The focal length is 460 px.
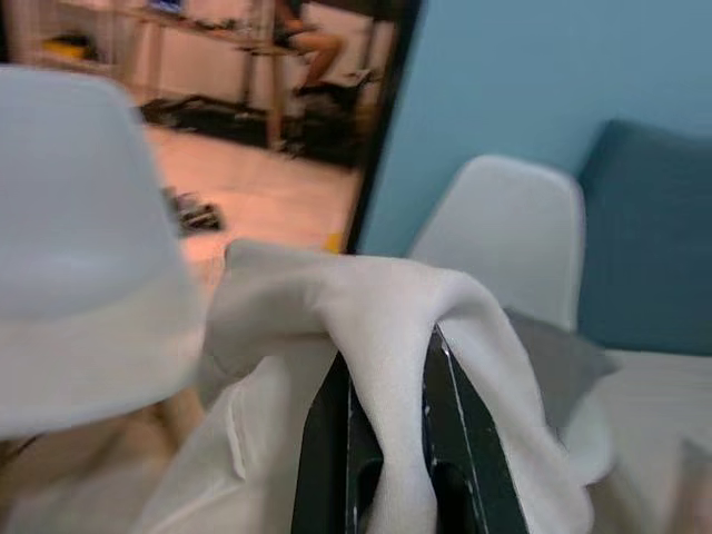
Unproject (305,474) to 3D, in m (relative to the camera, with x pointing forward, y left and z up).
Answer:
(0.067, 0.008, -0.031)

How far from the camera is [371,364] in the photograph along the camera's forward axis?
0.248ft

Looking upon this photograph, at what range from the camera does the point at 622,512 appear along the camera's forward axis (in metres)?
0.72

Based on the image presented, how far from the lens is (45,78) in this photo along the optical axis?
31.05 inches

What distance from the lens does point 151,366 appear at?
2.480 ft

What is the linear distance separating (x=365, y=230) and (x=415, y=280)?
2.710ft

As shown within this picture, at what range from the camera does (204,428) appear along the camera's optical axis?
0.12 meters

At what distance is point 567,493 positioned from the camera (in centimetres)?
11.5

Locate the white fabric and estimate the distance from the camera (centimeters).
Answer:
(391, 323), 8.2 centimeters

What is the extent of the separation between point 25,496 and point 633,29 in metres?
1.39

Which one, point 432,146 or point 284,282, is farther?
point 432,146

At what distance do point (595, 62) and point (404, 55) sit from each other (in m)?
0.34

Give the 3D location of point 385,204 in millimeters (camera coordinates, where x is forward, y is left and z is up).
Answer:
(874, -54, 118)

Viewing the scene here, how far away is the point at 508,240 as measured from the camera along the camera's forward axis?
0.86 meters

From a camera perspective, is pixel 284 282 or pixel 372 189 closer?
pixel 284 282

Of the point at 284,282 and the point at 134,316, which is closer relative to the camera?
the point at 284,282

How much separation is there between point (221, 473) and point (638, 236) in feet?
3.19

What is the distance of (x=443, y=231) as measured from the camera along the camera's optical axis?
85.2cm
